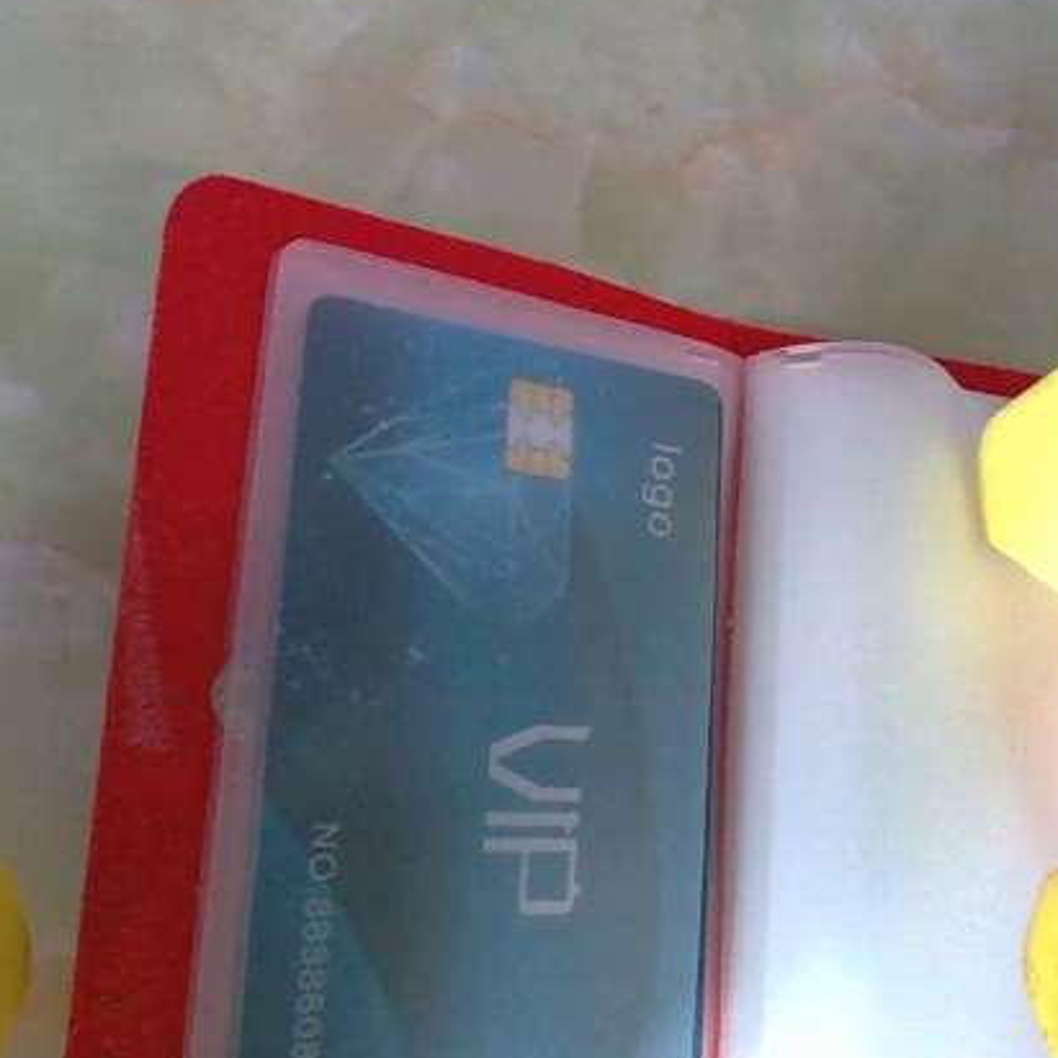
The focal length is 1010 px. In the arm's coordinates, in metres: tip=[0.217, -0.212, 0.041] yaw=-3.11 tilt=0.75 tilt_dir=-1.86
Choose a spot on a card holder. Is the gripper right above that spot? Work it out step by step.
Card holder: pixel (173, 698)
Going straight down, the gripper lands at: (489, 842)
Error right in the picture ≈ -0.033 m
Error up in the picture ≈ 0.014 m
Picture right, in the arm's axes = (cos(yaw), sin(yaw)) = (cos(-3.11), sin(-3.11)) = (-1.000, -0.032)
Picture up, in the arm's axes = (-sin(yaw), cos(yaw)) = (0.032, -1.000)
Move = error right × picture right + error up × picture up = -0.033 × (-1.000, -0.032) + 0.014 × (0.032, -1.000) = (0.033, -0.013) m
Goal = tip + move = (0.217, -0.212) + (0.033, -0.013) = (0.250, -0.225) m
Distance to move = √(0.033² + (-0.013)²) = 0.035 m
Lined up (within 0.02 m)? 0.035 ≥ 0.02, so no
